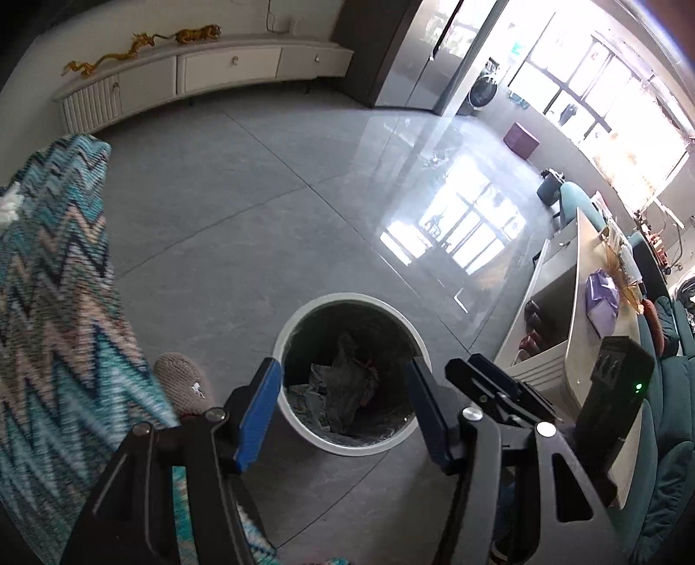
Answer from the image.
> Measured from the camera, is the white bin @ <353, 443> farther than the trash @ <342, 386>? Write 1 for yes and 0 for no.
0
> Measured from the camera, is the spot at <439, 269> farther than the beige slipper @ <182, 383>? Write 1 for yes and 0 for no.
1
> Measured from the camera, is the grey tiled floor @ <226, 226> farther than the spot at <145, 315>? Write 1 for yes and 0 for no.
1
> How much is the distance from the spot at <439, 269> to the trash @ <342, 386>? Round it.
59 cm
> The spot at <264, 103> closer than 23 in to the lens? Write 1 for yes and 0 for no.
0
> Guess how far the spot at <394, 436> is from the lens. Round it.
33 cm
